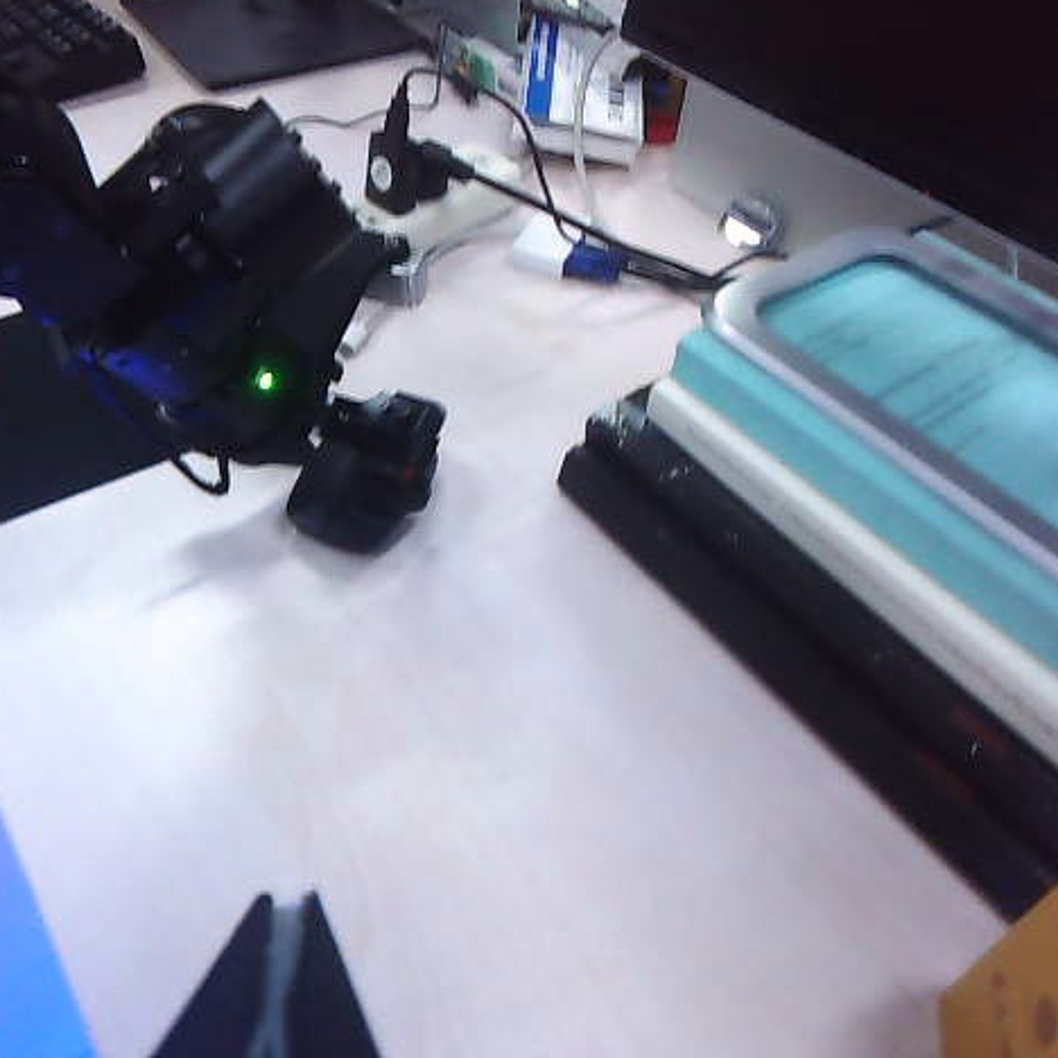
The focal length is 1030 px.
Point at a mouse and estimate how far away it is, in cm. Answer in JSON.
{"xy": [340, 512], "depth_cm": 50.5}
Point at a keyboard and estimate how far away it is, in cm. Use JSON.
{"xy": [5, 32], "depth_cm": 89.7}
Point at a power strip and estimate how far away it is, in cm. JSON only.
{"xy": [457, 186], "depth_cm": 72.4}
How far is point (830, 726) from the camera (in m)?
0.46
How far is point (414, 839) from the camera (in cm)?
42.9
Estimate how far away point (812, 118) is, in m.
0.47
